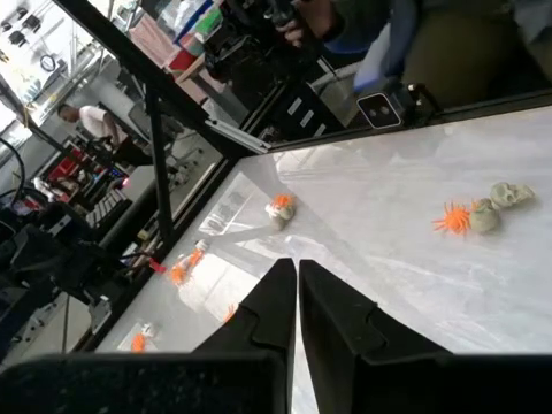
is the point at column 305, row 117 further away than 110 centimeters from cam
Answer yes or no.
no

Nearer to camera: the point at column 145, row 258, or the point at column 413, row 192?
the point at column 413, row 192

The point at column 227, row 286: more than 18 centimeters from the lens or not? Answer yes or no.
yes

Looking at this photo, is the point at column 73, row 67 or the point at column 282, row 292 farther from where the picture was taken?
the point at column 73, row 67

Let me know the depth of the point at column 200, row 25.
225.6 centimeters

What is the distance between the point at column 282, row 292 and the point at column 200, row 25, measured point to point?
249.0 centimeters

